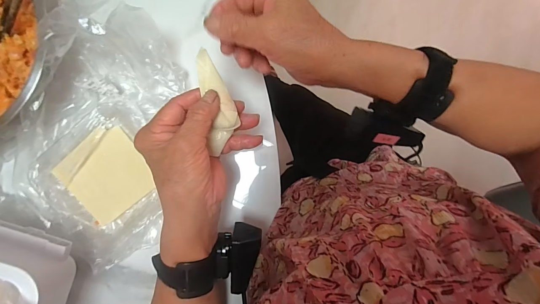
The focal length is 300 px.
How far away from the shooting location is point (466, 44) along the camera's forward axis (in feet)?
3.537

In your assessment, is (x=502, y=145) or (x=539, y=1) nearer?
(x=502, y=145)

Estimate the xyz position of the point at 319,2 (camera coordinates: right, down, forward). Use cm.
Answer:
(17.2, -52.0, 103.7)

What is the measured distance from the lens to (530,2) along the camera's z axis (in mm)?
1133

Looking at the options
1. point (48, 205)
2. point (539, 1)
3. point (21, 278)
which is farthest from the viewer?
point (539, 1)

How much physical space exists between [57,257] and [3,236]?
0.057 meters

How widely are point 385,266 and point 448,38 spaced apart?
1.153m

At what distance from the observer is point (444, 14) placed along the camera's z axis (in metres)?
1.085

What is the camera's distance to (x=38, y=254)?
29.1 centimetres

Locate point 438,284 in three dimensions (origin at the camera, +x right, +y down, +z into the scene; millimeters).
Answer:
(102, 80, 180)

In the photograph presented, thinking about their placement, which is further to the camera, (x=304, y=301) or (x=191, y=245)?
(x=191, y=245)

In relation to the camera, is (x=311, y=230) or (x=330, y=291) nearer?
(x=330, y=291)

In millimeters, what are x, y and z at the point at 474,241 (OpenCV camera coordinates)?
(141, 62, 205)

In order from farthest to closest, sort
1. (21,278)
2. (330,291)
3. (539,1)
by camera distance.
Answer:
(539,1)
(21,278)
(330,291)

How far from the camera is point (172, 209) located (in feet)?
0.801

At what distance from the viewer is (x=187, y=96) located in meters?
0.265

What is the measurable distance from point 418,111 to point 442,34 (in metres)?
1.035

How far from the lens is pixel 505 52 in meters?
1.086

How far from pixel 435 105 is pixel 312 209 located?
0.159m

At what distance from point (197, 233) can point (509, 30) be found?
1.380 meters

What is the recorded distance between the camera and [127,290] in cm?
36.0

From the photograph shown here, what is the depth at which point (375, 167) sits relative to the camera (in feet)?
1.237

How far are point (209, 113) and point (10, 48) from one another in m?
0.255
